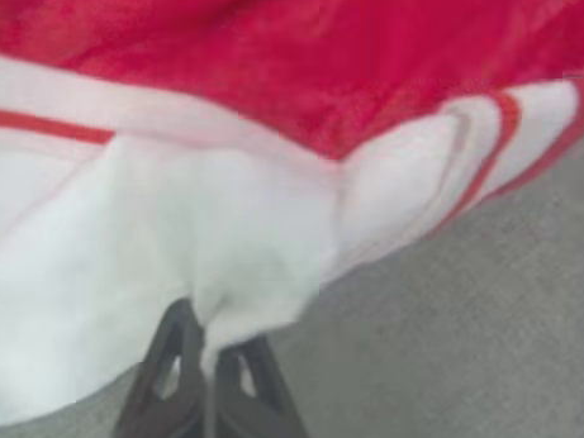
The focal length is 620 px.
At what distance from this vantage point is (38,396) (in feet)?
0.41

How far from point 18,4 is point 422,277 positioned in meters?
0.10

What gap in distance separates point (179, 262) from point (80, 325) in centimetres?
2.5

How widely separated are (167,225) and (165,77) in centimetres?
3.2

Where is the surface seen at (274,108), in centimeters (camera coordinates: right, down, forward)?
(-0.4, -2.3, 13.4)

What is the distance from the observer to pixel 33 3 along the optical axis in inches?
4.55

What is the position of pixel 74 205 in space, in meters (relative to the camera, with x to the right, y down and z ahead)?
(-0.043, -0.003, 0.119)

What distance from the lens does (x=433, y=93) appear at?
0.451 ft

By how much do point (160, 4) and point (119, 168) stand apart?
1.29 inches

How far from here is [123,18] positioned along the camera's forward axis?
12.1cm

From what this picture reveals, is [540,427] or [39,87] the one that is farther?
[540,427]

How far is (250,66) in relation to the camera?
132 millimetres

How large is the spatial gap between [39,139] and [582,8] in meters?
0.11

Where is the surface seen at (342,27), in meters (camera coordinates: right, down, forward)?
(0.010, -0.040, 0.134)

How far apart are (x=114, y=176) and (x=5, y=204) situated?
2.5 cm

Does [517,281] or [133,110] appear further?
[517,281]

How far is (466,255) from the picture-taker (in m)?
0.15

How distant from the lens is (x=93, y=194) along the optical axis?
11.9 cm

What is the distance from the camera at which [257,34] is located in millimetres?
131

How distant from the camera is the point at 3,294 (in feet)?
0.40
